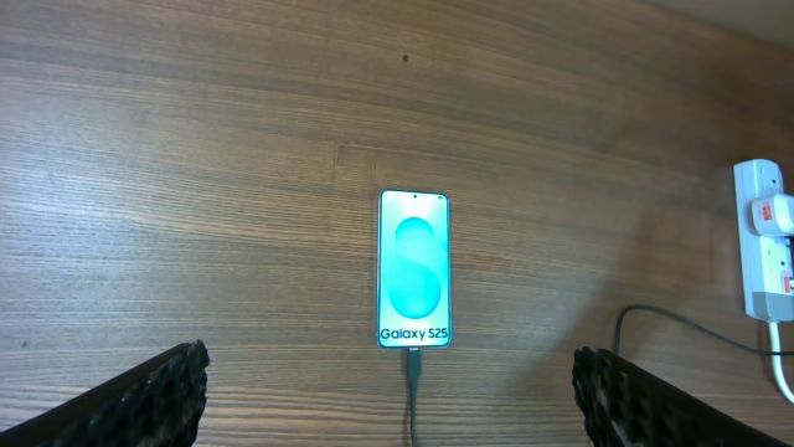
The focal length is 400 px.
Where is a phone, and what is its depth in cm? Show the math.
Position in the image: (414, 275)
Edges: (414, 191), (414, 345)
Apparent size = 345 - 191 = 154 px
Physical size ≈ 14.4 cm
Depth = focal length · physical size / apparent size = 400 · 14.4 / 154 = 37.4 cm
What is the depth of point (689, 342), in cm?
46.6
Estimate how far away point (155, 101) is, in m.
0.342
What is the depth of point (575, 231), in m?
0.445
